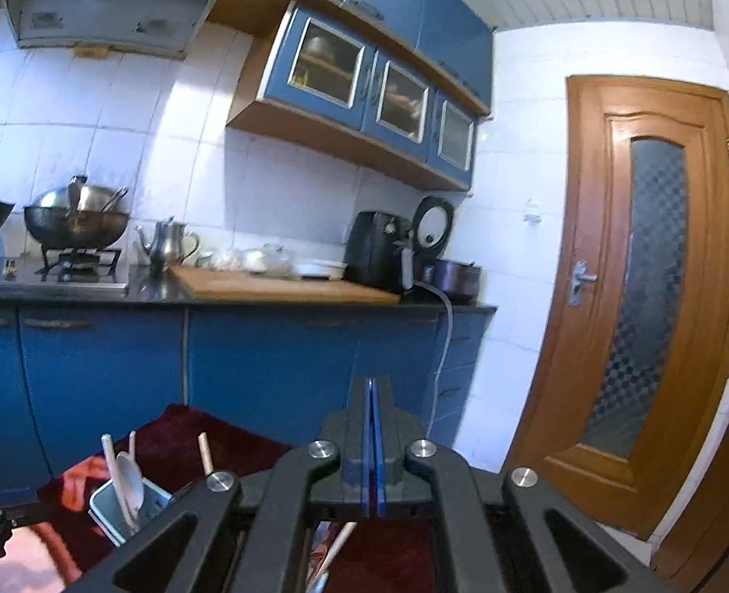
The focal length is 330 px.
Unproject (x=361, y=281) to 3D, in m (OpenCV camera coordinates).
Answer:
(-0.012, -0.054, 1.171)

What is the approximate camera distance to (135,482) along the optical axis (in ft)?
0.65

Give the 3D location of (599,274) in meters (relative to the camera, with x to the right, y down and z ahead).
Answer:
(0.908, -0.089, 1.027)

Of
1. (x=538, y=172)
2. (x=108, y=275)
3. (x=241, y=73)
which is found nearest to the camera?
(x=108, y=275)

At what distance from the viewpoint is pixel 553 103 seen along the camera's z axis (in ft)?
3.71

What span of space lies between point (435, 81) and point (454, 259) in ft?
2.81

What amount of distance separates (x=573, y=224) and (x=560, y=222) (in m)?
0.07

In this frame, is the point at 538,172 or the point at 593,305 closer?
the point at 593,305

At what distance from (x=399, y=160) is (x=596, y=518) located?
5.713 feet

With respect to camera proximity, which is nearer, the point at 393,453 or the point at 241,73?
the point at 393,453

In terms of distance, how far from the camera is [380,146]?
109.1 centimetres

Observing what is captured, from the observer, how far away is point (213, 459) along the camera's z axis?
40.1cm

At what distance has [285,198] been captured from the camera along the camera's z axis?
120.7 centimetres

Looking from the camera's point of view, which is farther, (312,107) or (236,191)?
(236,191)

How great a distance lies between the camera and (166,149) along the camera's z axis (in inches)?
34.19

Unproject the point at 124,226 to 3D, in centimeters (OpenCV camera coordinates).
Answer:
(-58.4, -17.3, 62.5)

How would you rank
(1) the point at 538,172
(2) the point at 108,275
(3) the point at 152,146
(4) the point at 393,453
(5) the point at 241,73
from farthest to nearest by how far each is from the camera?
(1) the point at 538,172
(5) the point at 241,73
(3) the point at 152,146
(2) the point at 108,275
(4) the point at 393,453

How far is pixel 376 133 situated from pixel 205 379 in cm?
93.7

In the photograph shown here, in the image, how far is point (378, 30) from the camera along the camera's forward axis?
86.6 centimetres

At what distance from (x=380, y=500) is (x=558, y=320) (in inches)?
52.77

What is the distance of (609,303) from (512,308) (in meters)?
0.45

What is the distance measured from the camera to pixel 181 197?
0.95m

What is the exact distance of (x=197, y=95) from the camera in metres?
0.88
